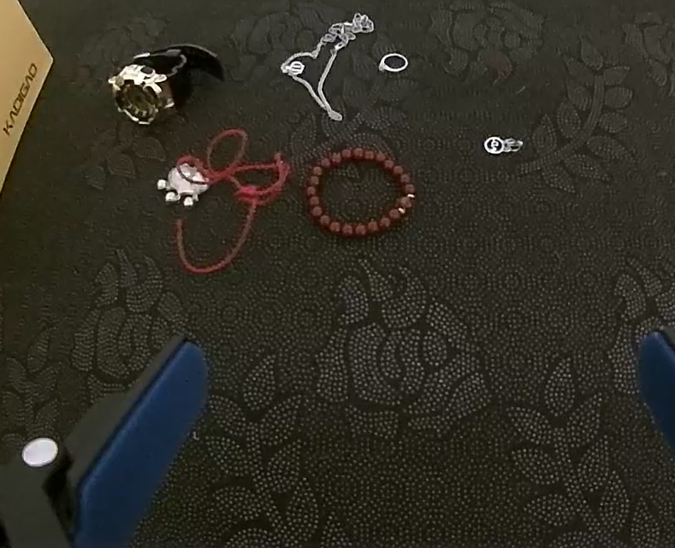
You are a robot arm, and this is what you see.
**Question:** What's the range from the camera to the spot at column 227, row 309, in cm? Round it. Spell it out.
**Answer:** Thirty-one centimetres

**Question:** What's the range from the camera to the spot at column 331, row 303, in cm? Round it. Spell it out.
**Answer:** Thirty centimetres

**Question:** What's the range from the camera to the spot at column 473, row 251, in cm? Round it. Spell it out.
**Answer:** Thirty centimetres

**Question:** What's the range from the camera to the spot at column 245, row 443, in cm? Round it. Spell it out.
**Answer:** Twenty-eight centimetres

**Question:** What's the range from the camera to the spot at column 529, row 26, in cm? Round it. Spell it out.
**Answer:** Thirty-seven centimetres

